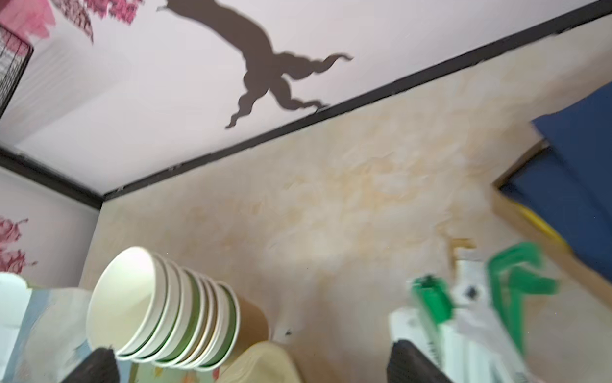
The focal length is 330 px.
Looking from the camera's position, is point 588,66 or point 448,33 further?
point 448,33

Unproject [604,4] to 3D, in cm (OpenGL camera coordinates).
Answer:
(33.8, 20.4, -43.5)

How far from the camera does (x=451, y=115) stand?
447 mm

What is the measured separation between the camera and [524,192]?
0.33m

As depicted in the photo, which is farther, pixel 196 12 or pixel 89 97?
pixel 89 97

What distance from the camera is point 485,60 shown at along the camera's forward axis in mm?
466

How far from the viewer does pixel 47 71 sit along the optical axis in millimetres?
475

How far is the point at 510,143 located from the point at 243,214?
361mm

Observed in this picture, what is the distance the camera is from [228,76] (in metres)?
0.52

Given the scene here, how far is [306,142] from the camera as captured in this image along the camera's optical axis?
0.54 m

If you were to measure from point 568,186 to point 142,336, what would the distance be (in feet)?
1.22

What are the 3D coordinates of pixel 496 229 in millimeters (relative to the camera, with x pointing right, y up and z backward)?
(188, -34, -376)

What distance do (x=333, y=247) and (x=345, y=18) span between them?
0.948 ft

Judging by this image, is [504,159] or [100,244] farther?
[100,244]

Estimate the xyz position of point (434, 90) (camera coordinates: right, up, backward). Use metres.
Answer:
(0.167, 0.128, -0.471)

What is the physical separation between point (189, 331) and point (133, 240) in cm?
41.7

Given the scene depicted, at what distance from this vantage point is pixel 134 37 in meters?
0.44

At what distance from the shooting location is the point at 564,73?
1.342ft

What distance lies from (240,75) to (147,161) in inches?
12.73

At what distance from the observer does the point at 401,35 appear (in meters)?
0.48

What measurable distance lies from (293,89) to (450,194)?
0.921 ft

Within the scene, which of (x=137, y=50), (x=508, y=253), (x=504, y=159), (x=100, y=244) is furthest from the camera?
(x=100, y=244)

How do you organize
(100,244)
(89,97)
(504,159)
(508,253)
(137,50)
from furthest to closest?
1. (100,244)
2. (89,97)
3. (137,50)
4. (504,159)
5. (508,253)
